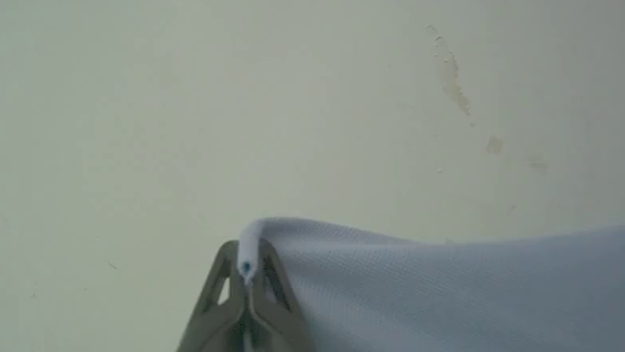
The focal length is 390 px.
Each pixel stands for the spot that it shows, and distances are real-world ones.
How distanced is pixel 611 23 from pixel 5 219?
2.121ft

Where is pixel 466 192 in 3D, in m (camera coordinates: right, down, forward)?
(0.161, 0.019, 0.446)

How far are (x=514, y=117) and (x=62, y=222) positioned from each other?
0.471 metres

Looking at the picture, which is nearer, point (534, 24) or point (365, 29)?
point (365, 29)

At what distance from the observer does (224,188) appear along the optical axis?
1.168ft

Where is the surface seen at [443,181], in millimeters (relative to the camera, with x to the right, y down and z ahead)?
(136, 7, 443)

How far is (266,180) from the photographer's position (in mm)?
356

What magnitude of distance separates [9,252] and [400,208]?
360mm

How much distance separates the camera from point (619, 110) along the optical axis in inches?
19.53

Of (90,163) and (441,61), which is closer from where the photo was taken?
(90,163)

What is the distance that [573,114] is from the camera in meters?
0.485

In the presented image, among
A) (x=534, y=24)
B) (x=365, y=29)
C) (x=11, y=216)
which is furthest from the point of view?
(x=534, y=24)

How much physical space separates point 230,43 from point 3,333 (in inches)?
13.16

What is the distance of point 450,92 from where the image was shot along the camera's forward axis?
1.421ft

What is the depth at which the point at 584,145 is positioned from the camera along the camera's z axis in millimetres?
490

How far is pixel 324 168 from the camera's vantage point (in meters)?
0.372

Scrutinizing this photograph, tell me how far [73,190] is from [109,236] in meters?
0.052

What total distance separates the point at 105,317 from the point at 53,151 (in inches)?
6.18

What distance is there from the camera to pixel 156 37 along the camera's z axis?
35.4 centimetres

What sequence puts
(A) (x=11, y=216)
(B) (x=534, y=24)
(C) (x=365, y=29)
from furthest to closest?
(B) (x=534, y=24), (C) (x=365, y=29), (A) (x=11, y=216)

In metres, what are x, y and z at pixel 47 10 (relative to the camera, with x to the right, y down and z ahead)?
(-0.252, -0.160, 0.351)

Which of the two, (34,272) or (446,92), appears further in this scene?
(446,92)

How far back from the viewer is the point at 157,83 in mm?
345
